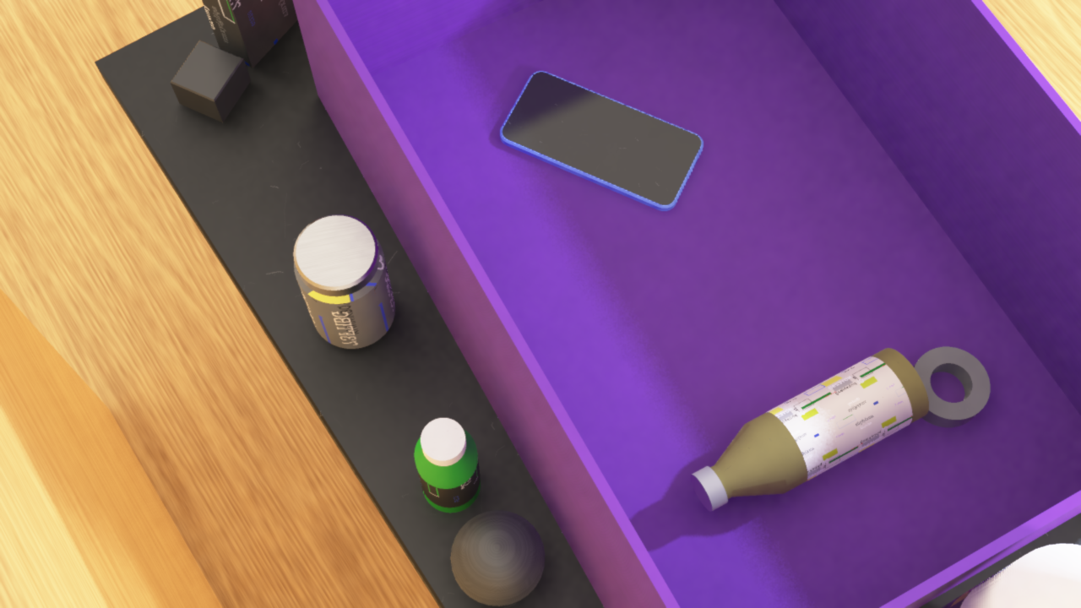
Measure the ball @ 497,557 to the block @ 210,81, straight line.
about 18.4 in

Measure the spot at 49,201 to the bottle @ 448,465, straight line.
about 44.2 in

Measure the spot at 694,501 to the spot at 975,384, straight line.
about 9.2 in

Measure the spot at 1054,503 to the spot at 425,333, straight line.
about 19.4 in

